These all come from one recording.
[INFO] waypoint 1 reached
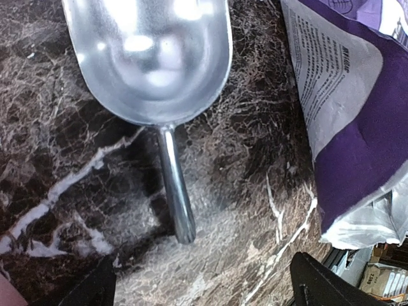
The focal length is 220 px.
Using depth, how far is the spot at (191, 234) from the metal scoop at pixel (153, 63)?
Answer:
8.9 centimeters
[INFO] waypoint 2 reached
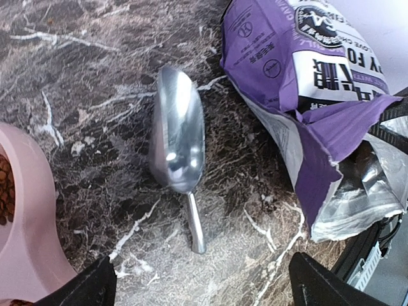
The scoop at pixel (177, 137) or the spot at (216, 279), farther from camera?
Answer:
The spot at (216, 279)
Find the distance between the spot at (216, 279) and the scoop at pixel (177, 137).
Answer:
15.6 centimeters
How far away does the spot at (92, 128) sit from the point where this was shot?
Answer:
20.8 centimeters
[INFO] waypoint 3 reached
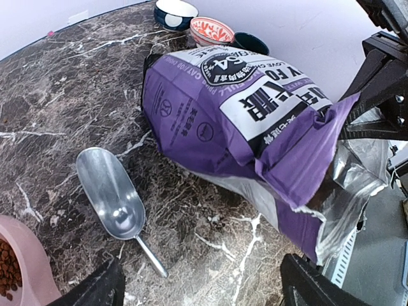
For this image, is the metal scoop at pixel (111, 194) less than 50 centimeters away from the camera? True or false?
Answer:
True
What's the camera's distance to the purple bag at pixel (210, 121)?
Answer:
20.4 centimeters
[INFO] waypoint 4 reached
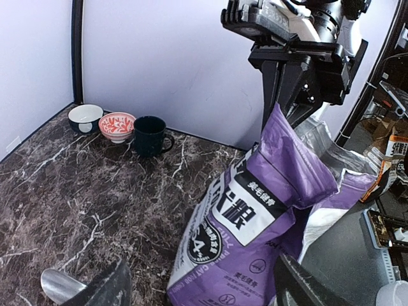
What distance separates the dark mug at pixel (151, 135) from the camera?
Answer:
55.0 centimeters
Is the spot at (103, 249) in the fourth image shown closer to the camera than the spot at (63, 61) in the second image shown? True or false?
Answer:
False
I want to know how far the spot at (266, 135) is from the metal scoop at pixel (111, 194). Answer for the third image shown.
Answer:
17.9 centimeters
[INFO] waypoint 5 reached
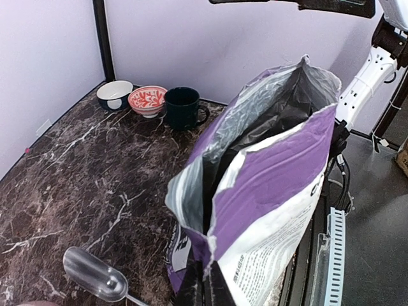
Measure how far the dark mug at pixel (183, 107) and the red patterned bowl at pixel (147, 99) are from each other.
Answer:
16.7 centimeters
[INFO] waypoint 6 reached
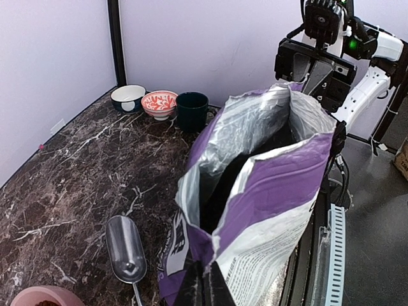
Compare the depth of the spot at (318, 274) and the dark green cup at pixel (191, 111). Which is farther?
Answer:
The dark green cup at pixel (191, 111)
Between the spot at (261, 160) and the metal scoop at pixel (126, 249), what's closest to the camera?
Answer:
The spot at (261, 160)
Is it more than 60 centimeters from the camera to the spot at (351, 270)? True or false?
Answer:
False
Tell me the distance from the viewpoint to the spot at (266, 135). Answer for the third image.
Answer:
16.5 centimeters
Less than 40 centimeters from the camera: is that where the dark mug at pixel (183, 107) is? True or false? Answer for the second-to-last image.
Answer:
False
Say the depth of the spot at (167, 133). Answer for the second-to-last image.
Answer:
56.2 centimeters
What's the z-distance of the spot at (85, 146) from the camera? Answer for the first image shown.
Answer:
9.0 centimeters
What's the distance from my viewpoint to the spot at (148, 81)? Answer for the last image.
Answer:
83.4 centimeters
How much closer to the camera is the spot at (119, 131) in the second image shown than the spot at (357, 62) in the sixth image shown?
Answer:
27.5 centimeters
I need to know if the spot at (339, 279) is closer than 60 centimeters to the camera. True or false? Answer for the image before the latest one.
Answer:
True
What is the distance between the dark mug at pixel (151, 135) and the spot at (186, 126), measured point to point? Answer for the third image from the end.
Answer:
25.7 centimeters
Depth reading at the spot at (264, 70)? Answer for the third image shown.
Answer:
20.5 centimeters
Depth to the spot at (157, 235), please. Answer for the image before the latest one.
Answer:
37.7 centimeters
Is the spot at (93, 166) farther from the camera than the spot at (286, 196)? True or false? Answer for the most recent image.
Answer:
True
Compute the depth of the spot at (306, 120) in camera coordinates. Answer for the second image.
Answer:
14.0 centimeters
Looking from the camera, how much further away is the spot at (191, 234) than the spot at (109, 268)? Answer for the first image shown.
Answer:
2.2 centimeters
